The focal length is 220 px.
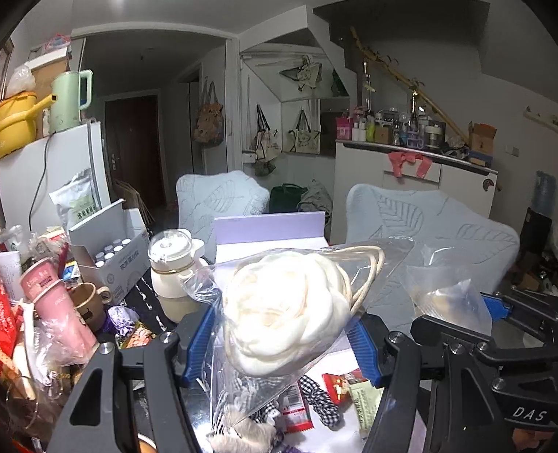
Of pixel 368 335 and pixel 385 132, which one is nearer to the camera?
pixel 368 335

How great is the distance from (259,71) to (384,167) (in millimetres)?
1415

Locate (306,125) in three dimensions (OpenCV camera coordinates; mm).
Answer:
(300, -1125, 2288)

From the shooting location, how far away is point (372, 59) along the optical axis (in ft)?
4.44

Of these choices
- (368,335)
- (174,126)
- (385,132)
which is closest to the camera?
(368,335)

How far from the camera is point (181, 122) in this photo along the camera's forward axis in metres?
2.72

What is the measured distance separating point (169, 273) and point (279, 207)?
1.80m

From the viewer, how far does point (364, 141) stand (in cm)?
142.5

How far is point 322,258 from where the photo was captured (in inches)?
4.05

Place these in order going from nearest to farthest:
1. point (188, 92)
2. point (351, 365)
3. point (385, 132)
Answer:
point (351, 365) < point (385, 132) < point (188, 92)

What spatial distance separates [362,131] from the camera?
1.42m

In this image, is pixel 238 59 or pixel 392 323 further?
pixel 238 59

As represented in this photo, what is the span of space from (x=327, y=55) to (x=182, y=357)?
174.5 cm

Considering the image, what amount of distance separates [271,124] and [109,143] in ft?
8.44

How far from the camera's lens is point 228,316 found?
0.295 feet

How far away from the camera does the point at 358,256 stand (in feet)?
0.34

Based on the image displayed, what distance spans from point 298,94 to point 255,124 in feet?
2.38

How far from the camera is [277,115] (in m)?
2.03

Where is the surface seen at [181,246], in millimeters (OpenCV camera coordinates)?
(-153, 31, 327)

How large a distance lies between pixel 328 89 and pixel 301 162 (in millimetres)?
1105

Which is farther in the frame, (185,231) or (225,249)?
(225,249)

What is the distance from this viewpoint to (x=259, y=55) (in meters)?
1.63

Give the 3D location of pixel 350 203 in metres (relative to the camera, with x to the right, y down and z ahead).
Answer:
(0.170, -0.055, 0.511)
